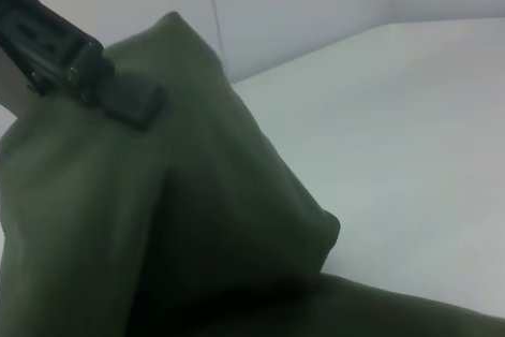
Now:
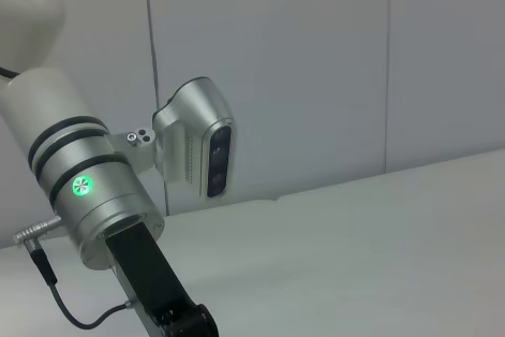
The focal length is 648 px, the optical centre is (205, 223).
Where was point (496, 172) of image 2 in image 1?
[334, 62]
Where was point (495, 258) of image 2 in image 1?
[345, 134]
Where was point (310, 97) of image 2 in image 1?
[135, 14]
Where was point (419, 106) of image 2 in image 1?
[249, 10]
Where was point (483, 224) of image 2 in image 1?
[328, 108]
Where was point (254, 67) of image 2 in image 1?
out of view
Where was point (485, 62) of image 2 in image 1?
out of view
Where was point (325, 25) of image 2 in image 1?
out of view
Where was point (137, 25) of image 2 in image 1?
out of view
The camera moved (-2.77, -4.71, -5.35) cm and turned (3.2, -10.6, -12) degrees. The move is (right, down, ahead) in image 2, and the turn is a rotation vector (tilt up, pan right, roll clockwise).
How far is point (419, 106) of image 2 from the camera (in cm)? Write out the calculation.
In image 1: (249, 10)
Lens distortion: small
Corrected for the turn = (249, 10) rotated by (-3.2, 10.6, 12) degrees = (411, 69)
Shift in y = 69 − 106 = -37 px
Pixels from centre = 69 − 223 = -154 px
Depth = (focal length × move down − pixels from centre × move ahead) ÷ shift = (648 × (-4.71) − (-154) × (-5.35)) ÷ (-37) = (-3052.08 − 823.9) ÷ (-37) = -3875.98 ÷ (-37) = 104.8 cm
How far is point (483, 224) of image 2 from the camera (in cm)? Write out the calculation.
In image 1: (328, 108)
Lens distortion: small
Corrected for the turn = (328, 108) rotated by (-3.2, 10.6, 12) degrees = (475, 182)
Shift in y = 182 − 224 = -42 px
Pixels from centre = 182 − 223 = -41 px
Depth = (focal length × move down − pixels from centre × move ahead) ÷ shift = (648 × (-4.71) − (-41) × (-5.35)) ÷ (-42) = (-3052.08 − 219.35) ÷ (-42) = -3271.43 ÷ (-42) = 77.9 cm
